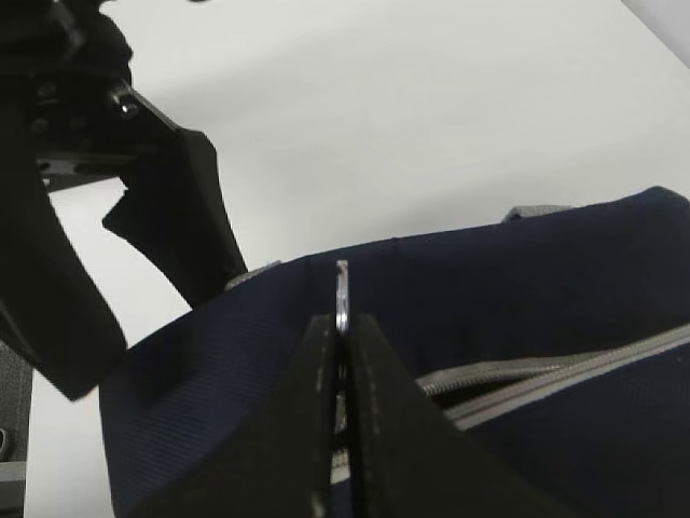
Q: The point at column 258, row 243 or the point at column 275, row 396, which one's closer? Format: JSON
A: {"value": "point at column 275, row 396"}
Q: The point at column 662, row 116 or the point at column 376, row 33, which one's closer? Format: JSON
A: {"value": "point at column 662, row 116"}
Q: The point at column 384, row 420 or the point at column 561, row 24, which one's closer? Format: JSON
A: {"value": "point at column 384, row 420"}
Q: Give an estimate of the distance between the point at column 384, row 420 and the point at column 275, row 396. Measure in centimetres. A rough figure will do. Format: JSON
A: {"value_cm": 2}
Q: Camera-to-point at column 646, row 145 range (centimetres)? A rough figure will do. Format: JSON
A: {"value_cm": 43}
